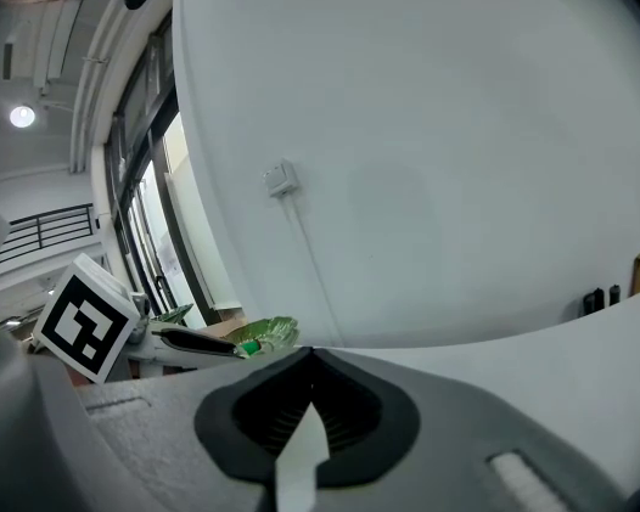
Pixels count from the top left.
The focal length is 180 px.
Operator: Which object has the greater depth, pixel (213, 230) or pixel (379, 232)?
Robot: Pixel (213, 230).
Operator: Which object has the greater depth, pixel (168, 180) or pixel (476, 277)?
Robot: Pixel (168, 180).
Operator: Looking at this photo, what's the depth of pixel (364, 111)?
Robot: About 38.5 centimetres.
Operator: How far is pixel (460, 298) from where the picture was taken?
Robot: About 40.4 centimetres.
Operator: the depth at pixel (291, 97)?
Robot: About 43.5 centimetres.
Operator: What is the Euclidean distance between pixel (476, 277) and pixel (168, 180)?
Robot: About 206.2 centimetres.
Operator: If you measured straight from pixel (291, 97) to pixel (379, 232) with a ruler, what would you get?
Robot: About 46.1 centimetres.
